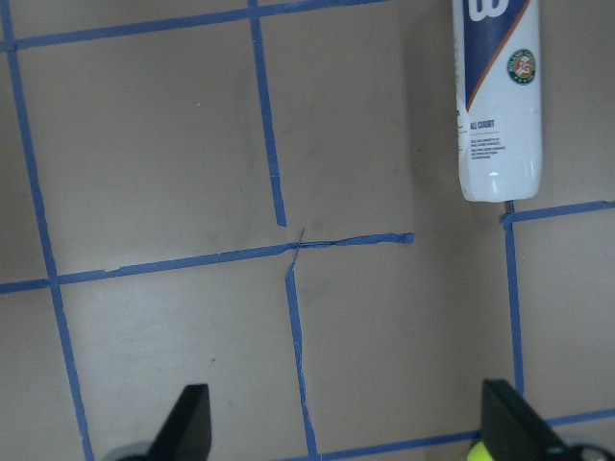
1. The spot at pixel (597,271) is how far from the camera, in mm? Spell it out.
Four hundred eighty-four millimetres.
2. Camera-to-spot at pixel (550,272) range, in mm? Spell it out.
Four hundred eighty-three millimetres.
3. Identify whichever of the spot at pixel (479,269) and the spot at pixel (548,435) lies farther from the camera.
The spot at pixel (479,269).
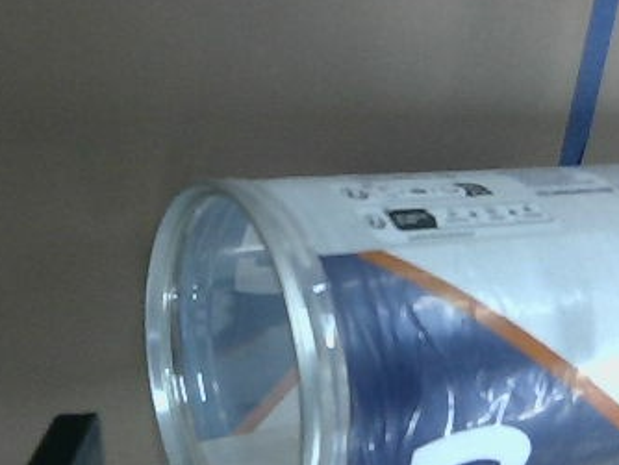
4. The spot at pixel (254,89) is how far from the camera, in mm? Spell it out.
Two hundred one millimetres.
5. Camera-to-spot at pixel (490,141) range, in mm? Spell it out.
Two hundred forty millimetres.
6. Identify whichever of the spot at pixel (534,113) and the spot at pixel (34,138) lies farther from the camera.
The spot at pixel (534,113).
